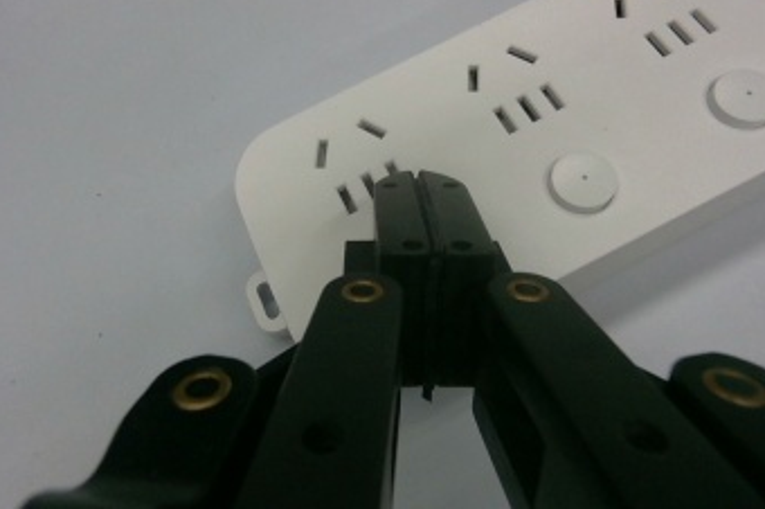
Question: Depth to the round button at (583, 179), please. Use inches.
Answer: ~4.2 in.

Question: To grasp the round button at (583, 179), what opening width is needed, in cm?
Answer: ~1.4 cm.

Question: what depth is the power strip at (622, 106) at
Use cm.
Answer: ~11.4 cm.

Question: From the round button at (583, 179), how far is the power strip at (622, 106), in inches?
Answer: ~0.9 in.

